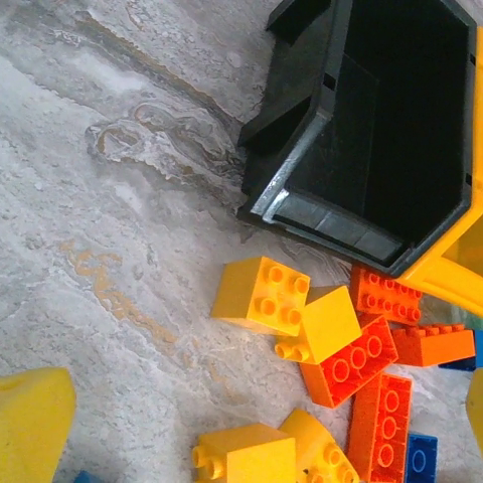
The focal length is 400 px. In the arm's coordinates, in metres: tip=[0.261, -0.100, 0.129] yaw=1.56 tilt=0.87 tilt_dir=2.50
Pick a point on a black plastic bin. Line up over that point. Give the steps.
Black plastic bin: at (339, 215)
Going straight down, the gripper lands at: (131, 360)
Offset right in the picture ≈ 0.095 m
Offset up in the picture ≈ 0.076 m
Picture right, in the arm's axes = (cos(yaw), sin(yaw)) = (cos(1.56), sin(1.56)) = (0.011, 1.000)
Picture up, in the arm's axes = (-sin(yaw), cos(yaw)) = (-1.000, 0.011)
Move = offset right × picture right + offset up × picture up = 0.095 × (0.011, 1.000) + 0.076 × (-1.000, 0.011) = (-0.075, 0.096) m
Target = tip + move = (0.261, -0.100) + (-0.075, 0.096) = (0.186, -0.004) m
Length of the move = √((-0.075)² + 0.096²) = 0.122 m
Lined up before moving (within 0.02 m)? 0.122 ≥ 0.02, so no
